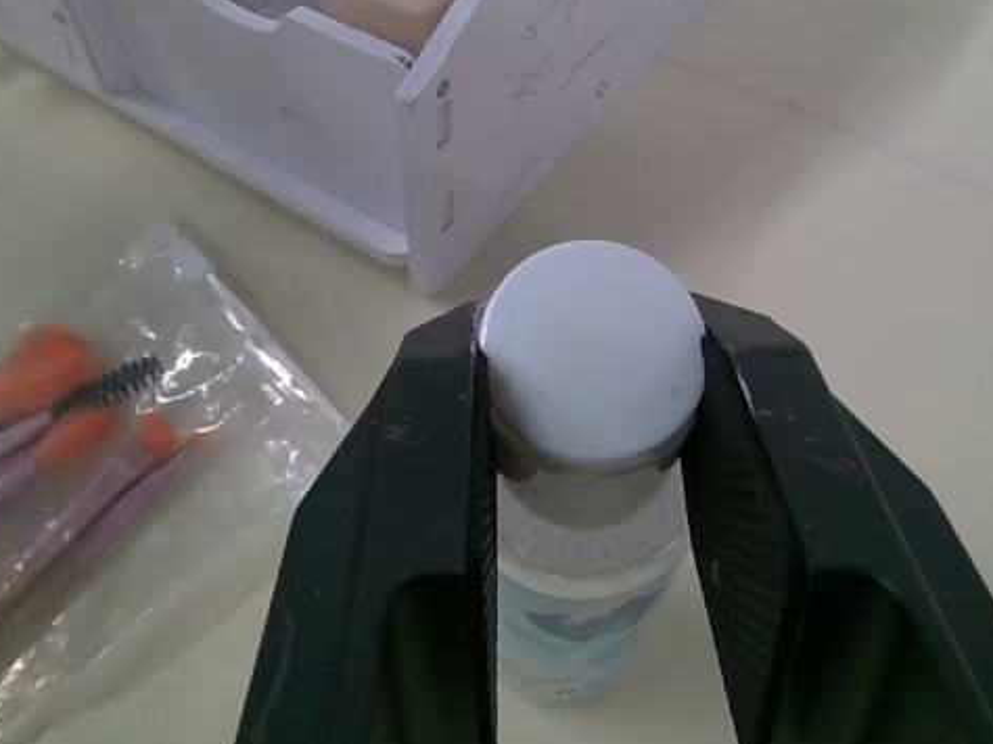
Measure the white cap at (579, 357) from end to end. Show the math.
Real size ≈ 2.1 cm
Edges: (488, 357), (701, 357)
Apparent size = 701 − 488 = 213 px
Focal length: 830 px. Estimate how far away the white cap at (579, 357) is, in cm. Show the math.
Depth = focal length × real size ÷ apparent size = 830 × 2.1 ÷ 213 = 8.2 cm
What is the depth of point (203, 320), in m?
0.207
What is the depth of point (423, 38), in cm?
17.4
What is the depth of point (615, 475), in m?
0.078
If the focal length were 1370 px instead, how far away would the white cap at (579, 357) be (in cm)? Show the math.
Depth = focal length × real size ÷ apparent size = 1370 × 2.1 ÷ 213 = 13.5 cm
